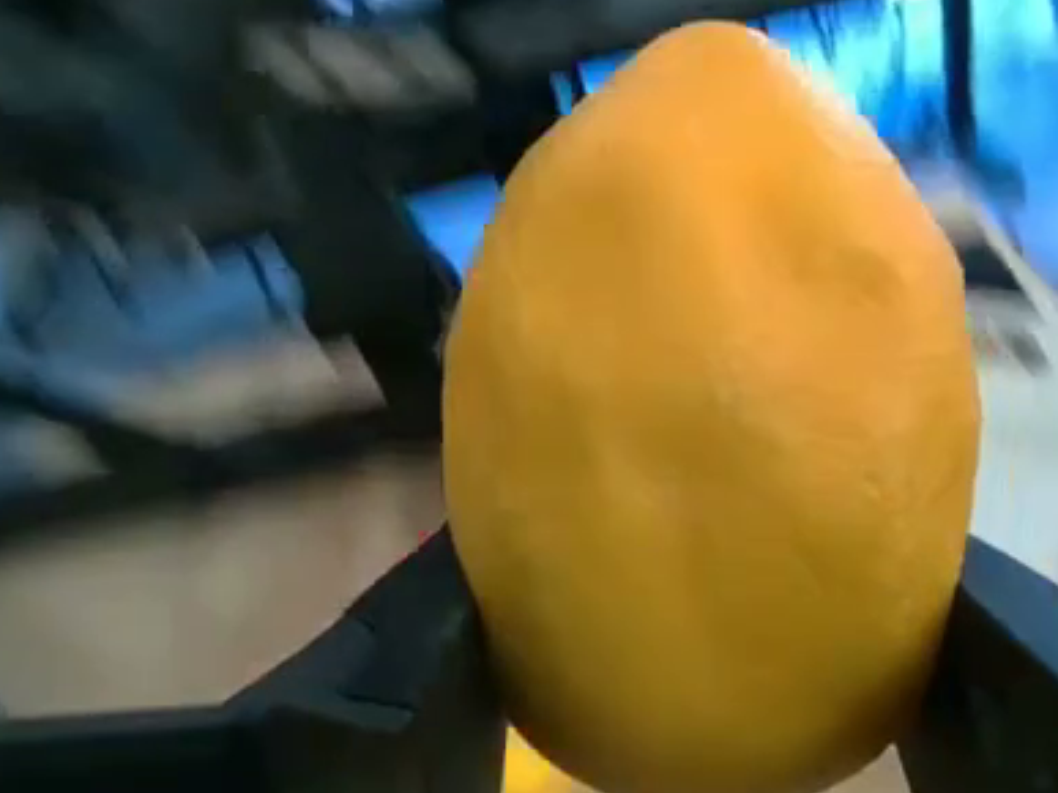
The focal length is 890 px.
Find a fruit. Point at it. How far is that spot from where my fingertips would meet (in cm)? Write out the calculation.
Where the fingertips would meet: pixel (717, 540), depth ≈ 10.9 cm
Fruit: pixel (703, 408), depth ≈ 6.6 cm
Ahead = object depth − fingertip depth = 6.6 − 10.9 = -4.3 cm
Right of the fingertips ≈ -0.5 cm
Down from the fingertips ≈ -1.7 cm
Total distance = √(ahead² + right² + down²) = √((-4.3)² + (-0.5)² + (-1.7)²) = 4.7 cm
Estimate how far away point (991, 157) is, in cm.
234.0
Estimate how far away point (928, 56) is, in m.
2.671
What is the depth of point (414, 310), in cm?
51.4
